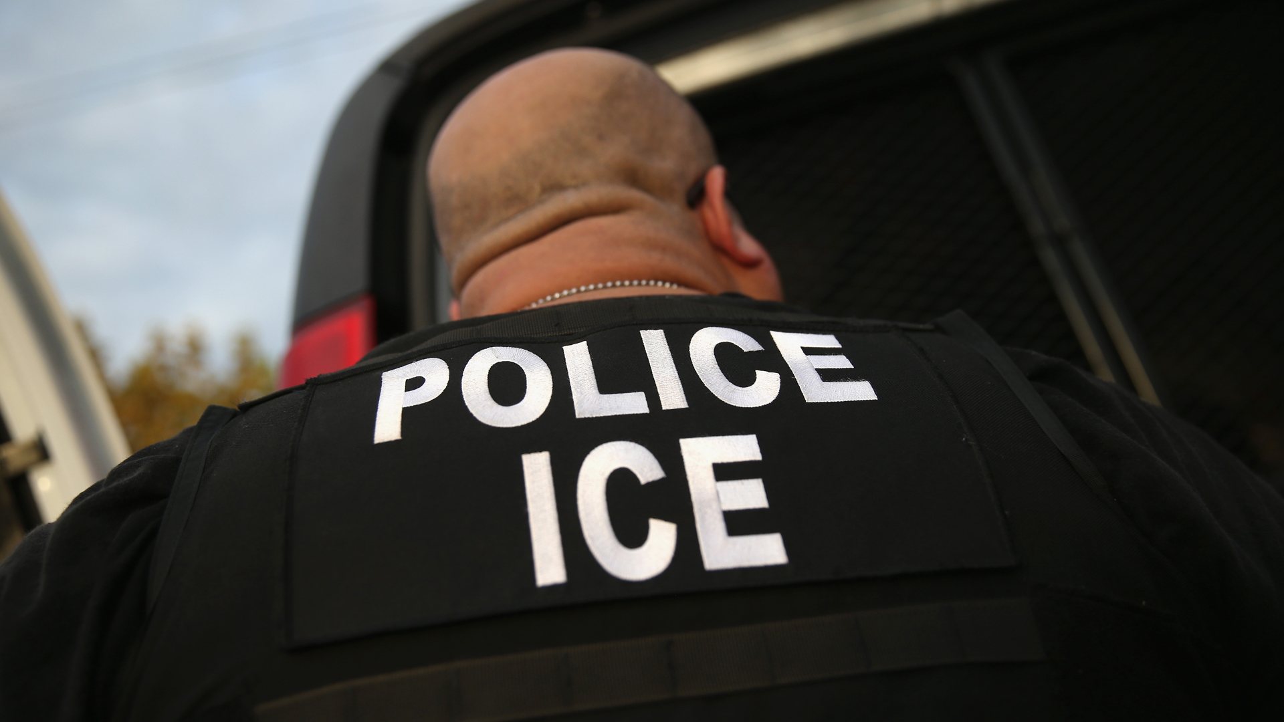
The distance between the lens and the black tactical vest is 444 millimetres.
